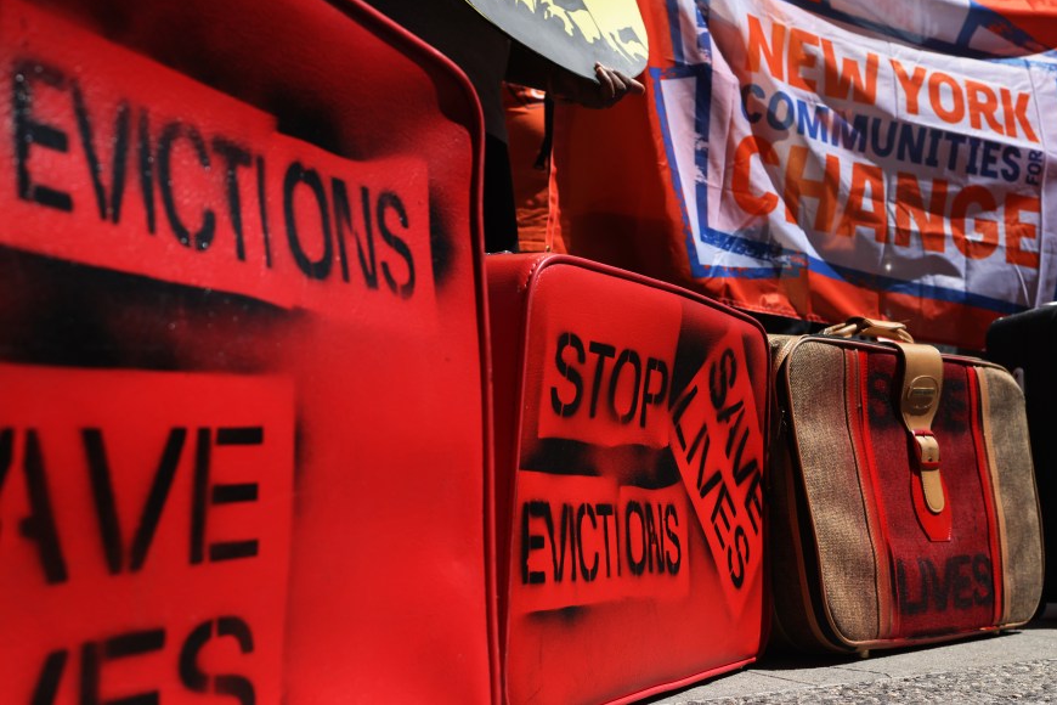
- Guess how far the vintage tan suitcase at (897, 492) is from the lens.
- Roughly 252.6 cm from the viewpoint.
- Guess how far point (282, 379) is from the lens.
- Roughly 159.9 cm from the viewpoint.
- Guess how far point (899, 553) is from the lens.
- Roughly 249.2 cm from the viewpoint.
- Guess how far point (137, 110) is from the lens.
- Roughly 153.4 cm from the viewpoint.
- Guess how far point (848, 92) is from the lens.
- Roughly 331.4 cm from the viewpoint.
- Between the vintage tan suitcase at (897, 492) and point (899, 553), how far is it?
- Somewhere around 8.5 cm.
